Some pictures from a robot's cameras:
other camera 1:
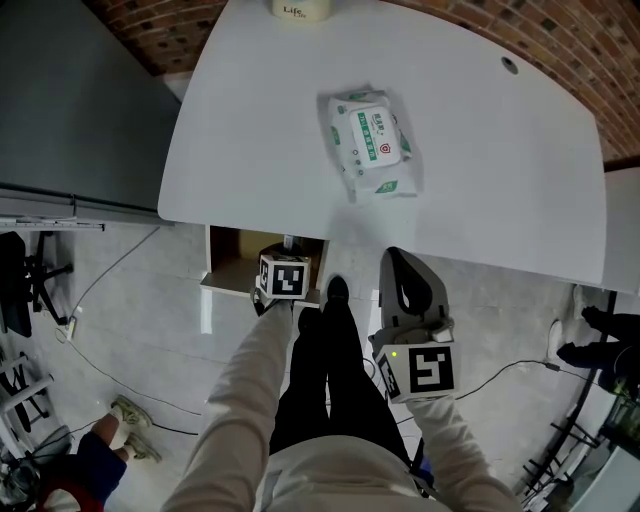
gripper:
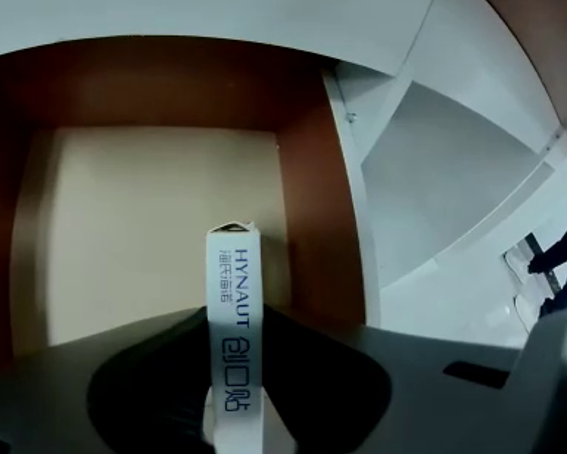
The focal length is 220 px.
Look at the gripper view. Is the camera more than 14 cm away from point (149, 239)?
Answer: yes
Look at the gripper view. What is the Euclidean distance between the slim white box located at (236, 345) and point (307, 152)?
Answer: 15.1 cm
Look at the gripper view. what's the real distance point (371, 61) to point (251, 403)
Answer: 18.0 cm
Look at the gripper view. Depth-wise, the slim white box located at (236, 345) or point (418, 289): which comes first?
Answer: the slim white box located at (236, 345)
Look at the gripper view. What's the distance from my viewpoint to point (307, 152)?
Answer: 18.2 cm
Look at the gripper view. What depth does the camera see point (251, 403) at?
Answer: 9.0 cm
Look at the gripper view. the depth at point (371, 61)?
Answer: 10.1 cm
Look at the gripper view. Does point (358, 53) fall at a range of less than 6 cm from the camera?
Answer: no
